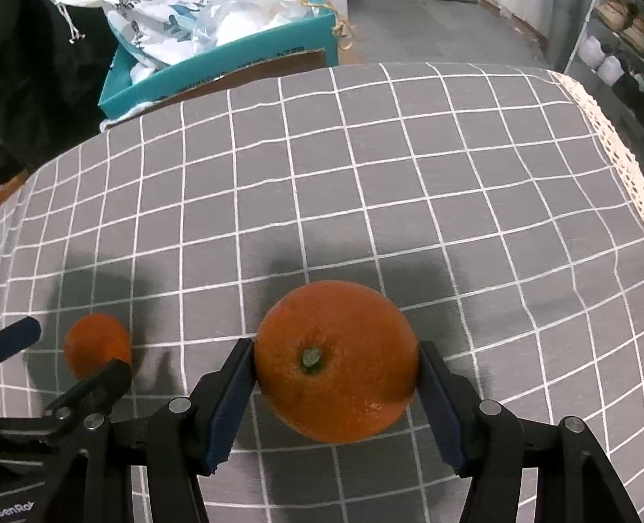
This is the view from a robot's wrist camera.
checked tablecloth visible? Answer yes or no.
Yes
